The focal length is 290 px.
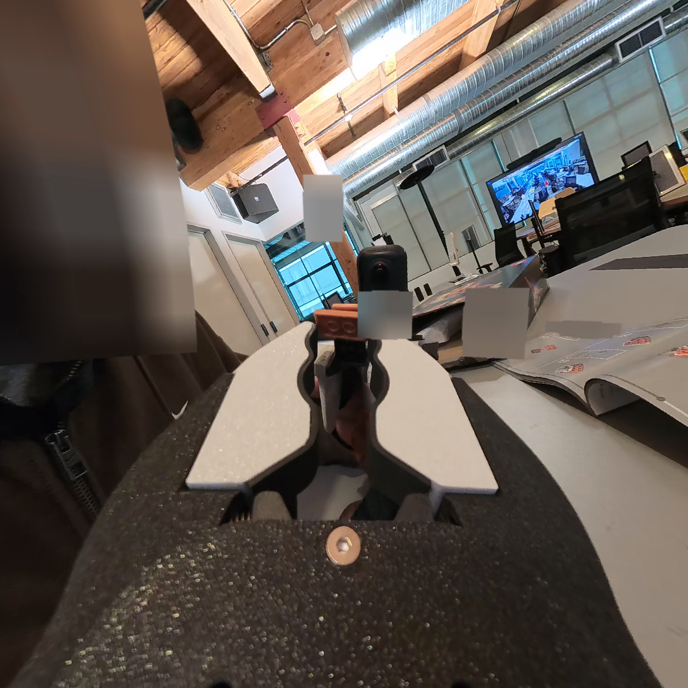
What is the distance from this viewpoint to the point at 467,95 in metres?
3.894

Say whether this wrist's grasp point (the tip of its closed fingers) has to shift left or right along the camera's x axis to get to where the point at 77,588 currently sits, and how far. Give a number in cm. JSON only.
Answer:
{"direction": "left", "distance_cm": 4.3}

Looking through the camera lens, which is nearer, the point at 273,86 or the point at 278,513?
the point at 278,513

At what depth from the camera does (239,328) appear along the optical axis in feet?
10.293

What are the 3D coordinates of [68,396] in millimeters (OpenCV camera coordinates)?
(-194, 37, 203)

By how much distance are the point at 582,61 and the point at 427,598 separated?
24.579ft

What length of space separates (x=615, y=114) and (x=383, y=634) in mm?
7869

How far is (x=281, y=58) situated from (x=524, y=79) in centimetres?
360.9

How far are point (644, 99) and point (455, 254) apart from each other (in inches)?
238.33

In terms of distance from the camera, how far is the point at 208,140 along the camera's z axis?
3.042 m

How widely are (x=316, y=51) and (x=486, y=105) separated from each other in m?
3.064

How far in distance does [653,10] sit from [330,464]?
6944 mm

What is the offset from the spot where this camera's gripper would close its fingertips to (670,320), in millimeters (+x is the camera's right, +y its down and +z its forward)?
(332, -15, 148)

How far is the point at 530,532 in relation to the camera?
5.6 cm

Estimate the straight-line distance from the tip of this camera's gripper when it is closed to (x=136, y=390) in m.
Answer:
0.224

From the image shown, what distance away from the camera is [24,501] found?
0.170 metres

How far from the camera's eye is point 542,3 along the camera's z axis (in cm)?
365.6

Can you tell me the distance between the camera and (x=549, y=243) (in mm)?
3093

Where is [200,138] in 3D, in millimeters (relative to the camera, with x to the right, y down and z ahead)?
(-1473, -2115, 2970)

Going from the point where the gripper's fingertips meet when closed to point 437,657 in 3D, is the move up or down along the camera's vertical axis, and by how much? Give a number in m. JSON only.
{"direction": "down", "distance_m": 0.051}

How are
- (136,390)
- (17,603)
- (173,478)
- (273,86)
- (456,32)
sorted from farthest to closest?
(456,32)
(273,86)
(136,390)
(17,603)
(173,478)

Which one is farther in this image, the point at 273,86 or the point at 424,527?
the point at 273,86

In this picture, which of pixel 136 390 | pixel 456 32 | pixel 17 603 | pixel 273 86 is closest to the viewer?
pixel 17 603

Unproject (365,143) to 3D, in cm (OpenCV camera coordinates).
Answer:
(32.2, -297.4, 429.0)

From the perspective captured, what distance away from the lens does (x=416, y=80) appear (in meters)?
4.146

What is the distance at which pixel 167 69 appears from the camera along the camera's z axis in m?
2.484

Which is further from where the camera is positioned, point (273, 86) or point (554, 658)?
point (273, 86)
